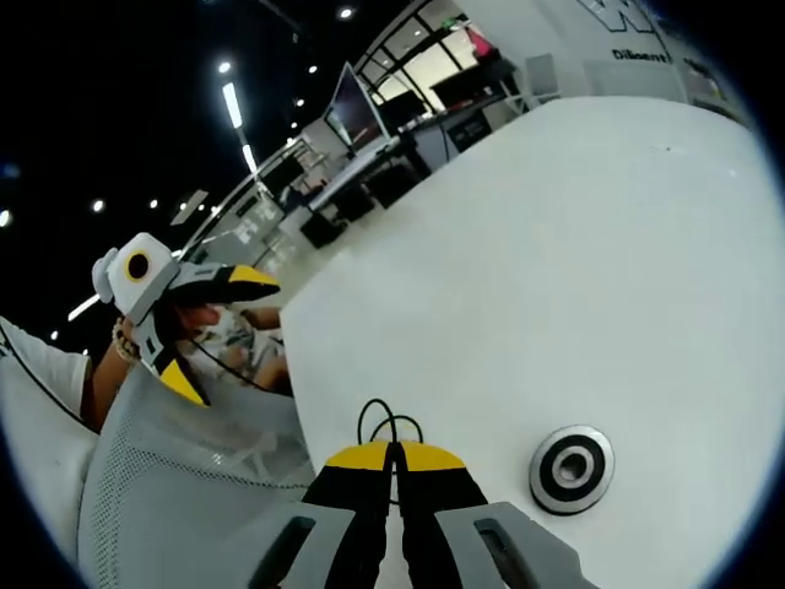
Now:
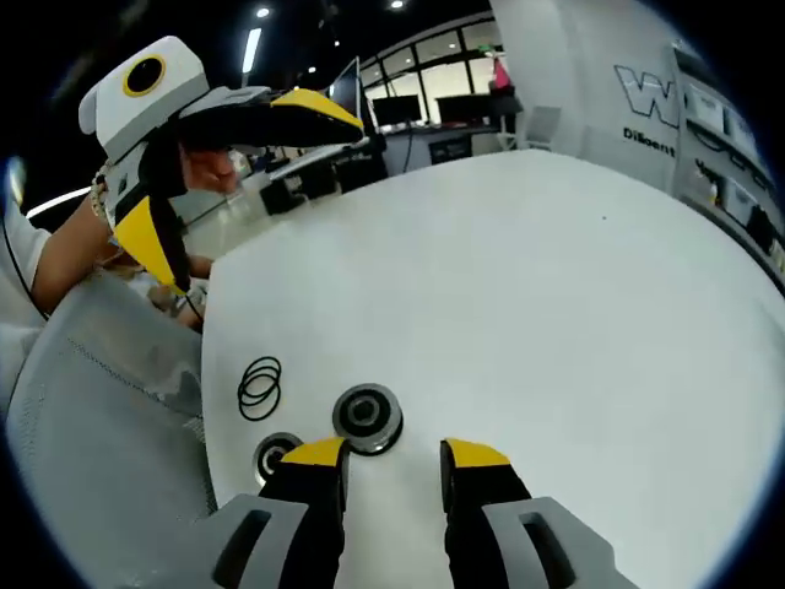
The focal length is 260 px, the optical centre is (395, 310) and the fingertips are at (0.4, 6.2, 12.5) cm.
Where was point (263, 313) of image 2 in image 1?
[342, 355]
